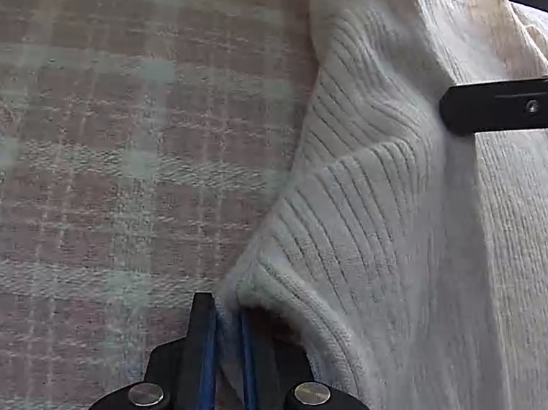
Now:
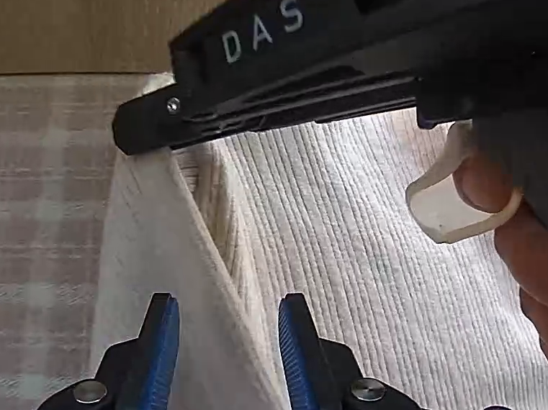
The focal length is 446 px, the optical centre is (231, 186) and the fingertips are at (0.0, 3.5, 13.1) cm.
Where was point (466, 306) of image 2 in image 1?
[542, 187]
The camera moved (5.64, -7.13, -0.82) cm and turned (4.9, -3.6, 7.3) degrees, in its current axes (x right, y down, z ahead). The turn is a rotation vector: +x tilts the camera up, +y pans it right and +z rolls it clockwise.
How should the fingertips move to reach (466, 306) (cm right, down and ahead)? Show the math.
Match in image 1: (542, 187)
Lens distortion: too large to triangulate
Depth by eye ~ 20.1 cm
Right of the camera ~ 12.2 cm
Down from the camera ~ 6.2 cm
From the fingertips = (right, down, depth) - fingertips = (12.2, 6.2, 20.1) - (0.0, 3.5, 13.1) = (12.2, 2.7, 7.0) cm
Between the fingers? no
